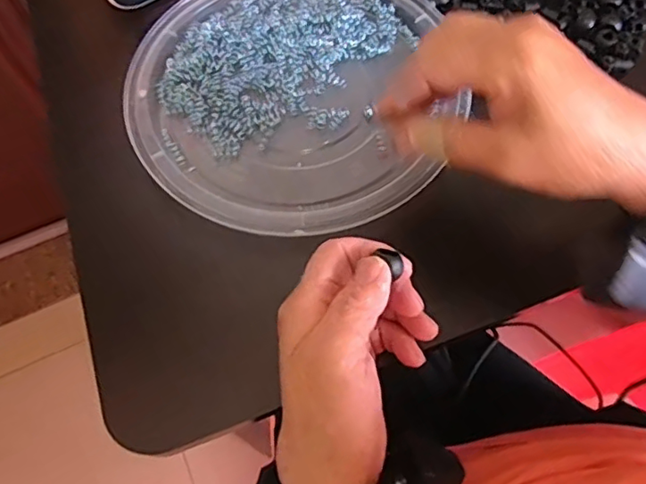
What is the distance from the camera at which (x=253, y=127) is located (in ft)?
1.275

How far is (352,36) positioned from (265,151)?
117mm

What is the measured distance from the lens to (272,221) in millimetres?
351

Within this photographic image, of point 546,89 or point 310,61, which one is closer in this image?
point 546,89

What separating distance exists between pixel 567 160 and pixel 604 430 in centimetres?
20.9

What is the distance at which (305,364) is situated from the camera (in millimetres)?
245

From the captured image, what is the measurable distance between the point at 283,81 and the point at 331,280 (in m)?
0.188

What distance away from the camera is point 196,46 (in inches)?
16.49

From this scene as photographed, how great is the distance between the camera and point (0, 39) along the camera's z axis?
0.593 meters

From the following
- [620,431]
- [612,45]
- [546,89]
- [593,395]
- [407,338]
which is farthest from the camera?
[593,395]

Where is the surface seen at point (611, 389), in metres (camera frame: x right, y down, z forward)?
(0.342, 0.173, 0.673)

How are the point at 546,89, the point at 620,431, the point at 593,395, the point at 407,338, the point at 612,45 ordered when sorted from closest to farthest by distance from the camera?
the point at 546,89 < the point at 407,338 < the point at 620,431 < the point at 612,45 < the point at 593,395

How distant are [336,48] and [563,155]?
0.222m

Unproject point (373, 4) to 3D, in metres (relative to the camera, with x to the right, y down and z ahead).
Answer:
(0.039, -0.185, 0.429)

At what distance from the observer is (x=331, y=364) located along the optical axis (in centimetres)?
24.4

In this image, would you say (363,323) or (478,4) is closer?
(363,323)

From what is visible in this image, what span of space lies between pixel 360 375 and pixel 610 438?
0.208m

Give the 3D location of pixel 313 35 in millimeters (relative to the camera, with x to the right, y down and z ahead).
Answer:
(-7, -158, 420)

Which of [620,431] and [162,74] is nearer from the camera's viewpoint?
[620,431]

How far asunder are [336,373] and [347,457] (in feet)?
0.122

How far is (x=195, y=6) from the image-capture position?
43.3 centimetres

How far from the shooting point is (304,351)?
0.247 meters

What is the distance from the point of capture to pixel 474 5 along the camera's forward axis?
1.409ft
